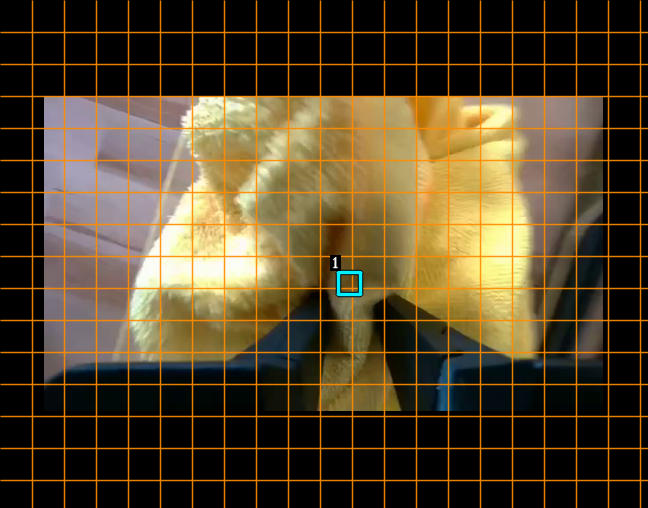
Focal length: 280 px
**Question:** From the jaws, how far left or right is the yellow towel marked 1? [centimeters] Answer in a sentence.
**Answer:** The TCP must translate sideways to align with the yellow towel marked 1, by 0.4 cm left.

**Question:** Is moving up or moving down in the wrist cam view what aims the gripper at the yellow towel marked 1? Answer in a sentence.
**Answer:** Per the wrist feed, pointing the jaws at the yellow towel marked 1 needs a move up.

